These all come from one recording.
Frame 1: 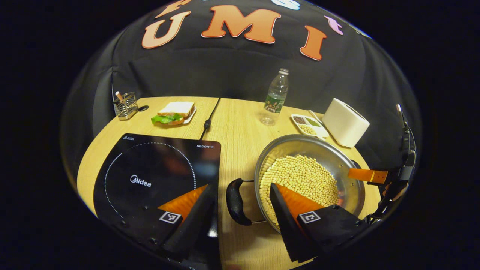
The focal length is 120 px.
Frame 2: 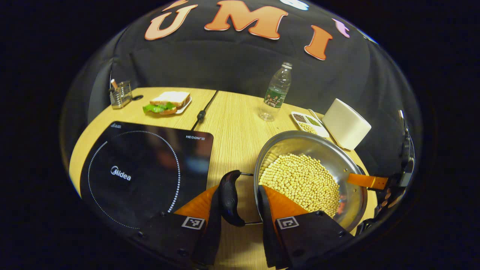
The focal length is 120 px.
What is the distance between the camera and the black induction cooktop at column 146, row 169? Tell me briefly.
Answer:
Around 133 mm.
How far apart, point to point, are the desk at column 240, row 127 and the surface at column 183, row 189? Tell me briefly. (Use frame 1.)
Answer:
About 282 mm, straight-line.
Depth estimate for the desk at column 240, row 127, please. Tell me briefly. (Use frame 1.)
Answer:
About 390 mm.
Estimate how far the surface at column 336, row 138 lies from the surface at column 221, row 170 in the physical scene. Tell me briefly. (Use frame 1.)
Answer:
Roughly 474 mm.
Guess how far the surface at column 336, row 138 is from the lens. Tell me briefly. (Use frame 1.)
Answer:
It's 387 mm away.
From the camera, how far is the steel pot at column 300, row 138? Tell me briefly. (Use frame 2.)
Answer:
Around 232 mm.
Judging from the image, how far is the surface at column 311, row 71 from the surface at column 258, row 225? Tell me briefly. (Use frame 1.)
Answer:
About 747 mm.
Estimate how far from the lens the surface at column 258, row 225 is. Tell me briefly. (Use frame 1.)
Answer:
It's roughly 153 mm from the lens.
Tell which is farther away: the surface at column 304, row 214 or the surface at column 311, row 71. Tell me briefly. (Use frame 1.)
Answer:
The surface at column 311, row 71 is further away.
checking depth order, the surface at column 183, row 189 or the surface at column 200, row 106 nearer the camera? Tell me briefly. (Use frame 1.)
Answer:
The surface at column 183, row 189, by the look of it.
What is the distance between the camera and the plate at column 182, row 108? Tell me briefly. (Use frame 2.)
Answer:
Maybe 332 mm.
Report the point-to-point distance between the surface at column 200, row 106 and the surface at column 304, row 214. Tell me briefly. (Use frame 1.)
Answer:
Best guess: 521 mm.
